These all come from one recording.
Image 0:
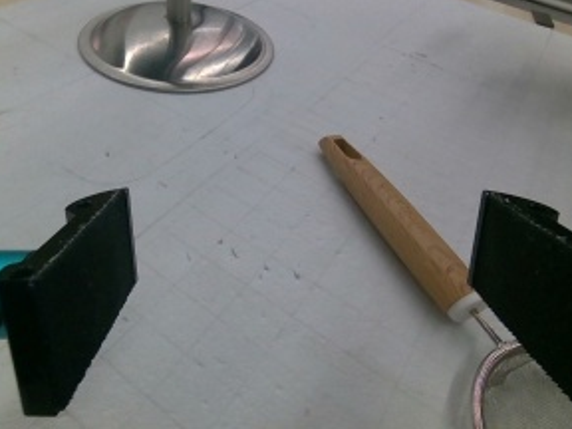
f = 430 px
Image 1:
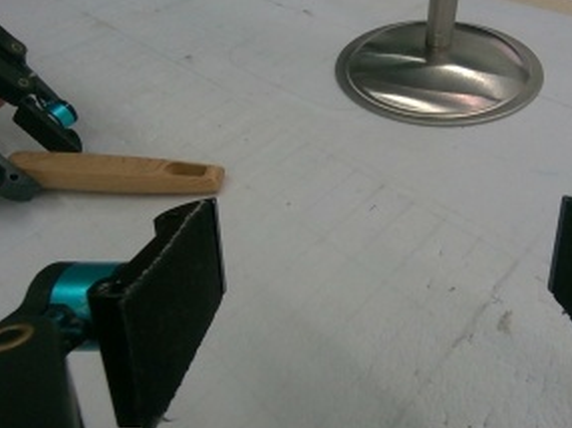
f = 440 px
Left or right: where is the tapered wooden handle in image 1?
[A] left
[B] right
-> A
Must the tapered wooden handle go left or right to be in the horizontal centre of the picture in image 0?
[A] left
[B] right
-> A
